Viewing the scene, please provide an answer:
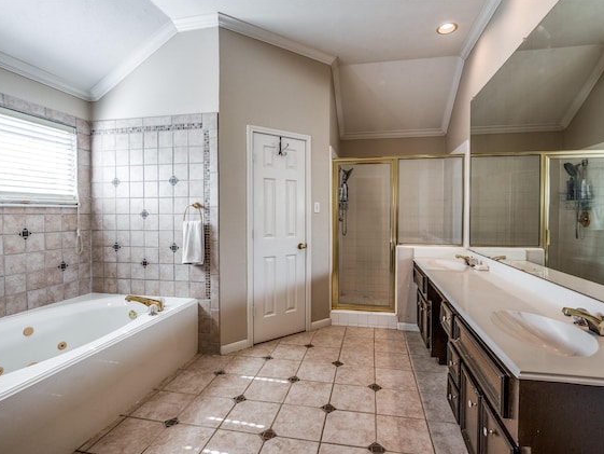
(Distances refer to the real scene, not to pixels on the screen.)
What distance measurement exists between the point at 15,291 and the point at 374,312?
10.3 ft

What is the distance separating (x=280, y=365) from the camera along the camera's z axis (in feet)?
7.98

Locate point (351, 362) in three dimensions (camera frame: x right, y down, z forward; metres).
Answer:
(0.42, 1.13, 2.44)

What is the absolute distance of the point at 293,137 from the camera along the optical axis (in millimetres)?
2905

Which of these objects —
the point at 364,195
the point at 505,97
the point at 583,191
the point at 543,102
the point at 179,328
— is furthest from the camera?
the point at 364,195

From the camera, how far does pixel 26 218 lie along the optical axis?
2434mm

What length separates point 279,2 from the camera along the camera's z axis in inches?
89.9

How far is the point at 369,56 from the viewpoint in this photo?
3060mm

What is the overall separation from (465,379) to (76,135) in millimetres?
3541

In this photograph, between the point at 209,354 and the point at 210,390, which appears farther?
the point at 209,354

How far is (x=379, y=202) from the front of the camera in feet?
10.9

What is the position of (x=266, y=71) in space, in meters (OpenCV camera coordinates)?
(-0.32, -1.44, 2.75)

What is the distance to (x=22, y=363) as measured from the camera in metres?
2.18

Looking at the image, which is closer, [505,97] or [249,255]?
[505,97]

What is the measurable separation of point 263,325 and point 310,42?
273 centimetres

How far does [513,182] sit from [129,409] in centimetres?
289

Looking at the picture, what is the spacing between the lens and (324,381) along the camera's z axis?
2.18 m

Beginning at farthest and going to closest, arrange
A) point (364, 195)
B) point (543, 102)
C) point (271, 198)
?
point (364, 195) → point (271, 198) → point (543, 102)

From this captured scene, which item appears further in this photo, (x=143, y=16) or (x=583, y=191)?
(x=143, y=16)

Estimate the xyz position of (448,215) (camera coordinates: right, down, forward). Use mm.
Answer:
(1583, -126, 3102)

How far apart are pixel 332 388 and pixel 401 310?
135 cm

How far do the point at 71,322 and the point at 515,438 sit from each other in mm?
3007

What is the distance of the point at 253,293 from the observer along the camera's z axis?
9.11 ft
